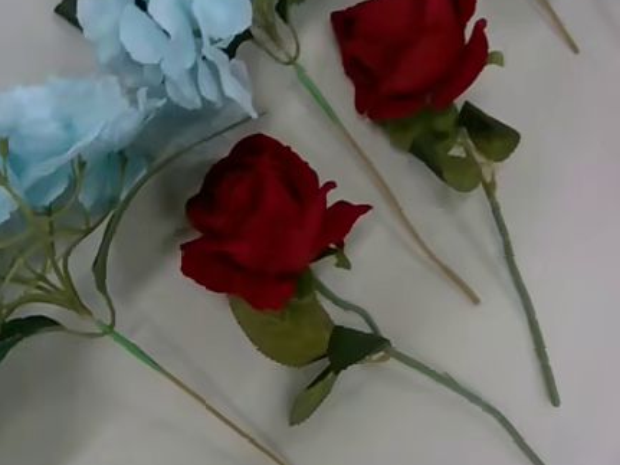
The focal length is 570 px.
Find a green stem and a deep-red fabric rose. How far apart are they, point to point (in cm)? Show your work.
Green stem: pixel (117, 337), depth ≈ 26.7 cm
Deep-red fabric rose: pixel (261, 216), depth ≈ 25.7 cm
Difference in the image plane ≈ 8.9 cm
Depth difference = 26.7 - 25.7 = 1.0 cm
Distance = sqrt(difference in the image plane^2 + depth difference^2) = sqrt(8.9^2 + 1.0^2) = 9.0 cm
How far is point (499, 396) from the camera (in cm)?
38.5
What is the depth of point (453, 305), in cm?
37.3
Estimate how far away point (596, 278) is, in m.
0.42
